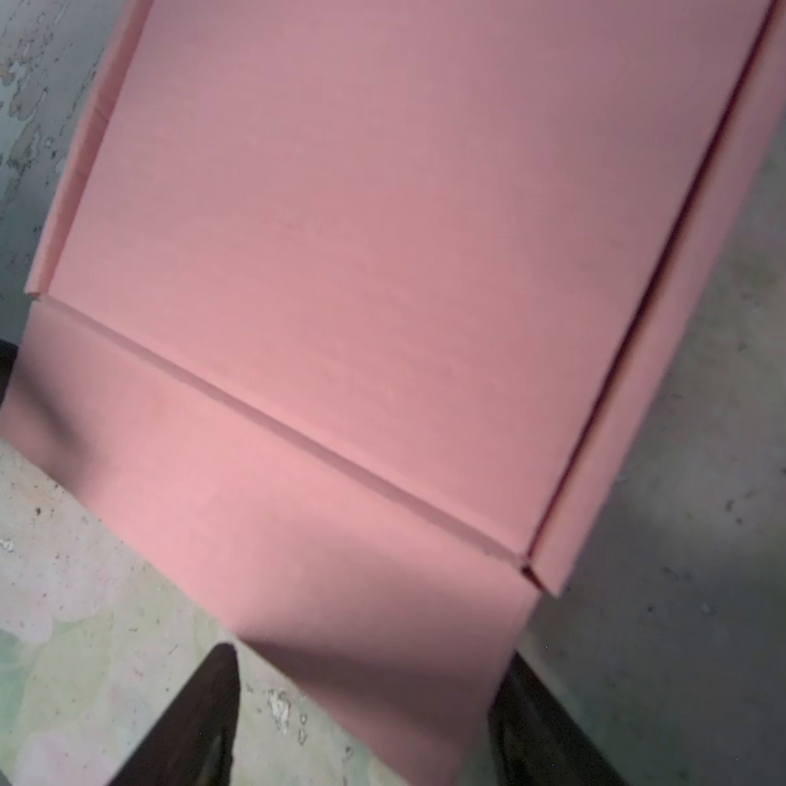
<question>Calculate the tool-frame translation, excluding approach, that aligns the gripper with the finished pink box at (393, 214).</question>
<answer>Right 0.9 cm; up 8.1 cm.</answer>
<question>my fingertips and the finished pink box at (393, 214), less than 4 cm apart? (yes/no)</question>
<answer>No.</answer>
